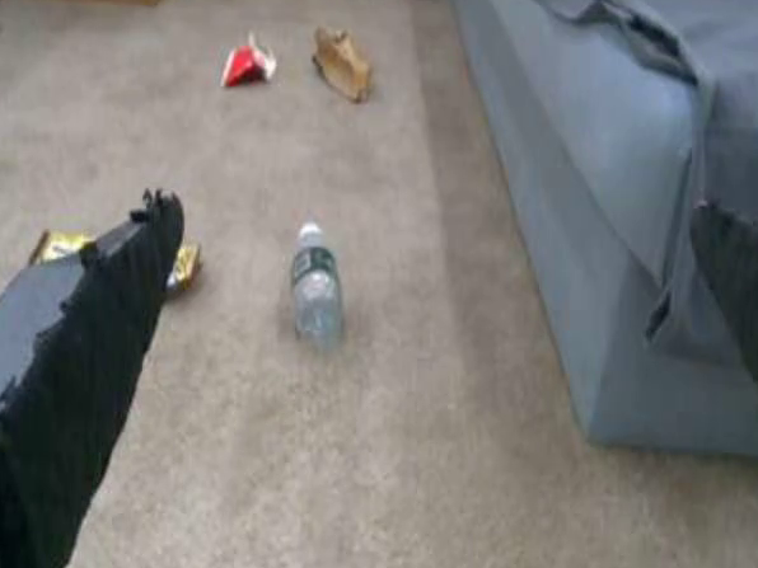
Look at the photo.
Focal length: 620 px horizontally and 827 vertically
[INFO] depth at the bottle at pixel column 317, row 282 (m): 0.71
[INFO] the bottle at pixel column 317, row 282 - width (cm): 6
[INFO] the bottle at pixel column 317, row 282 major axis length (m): 0.15
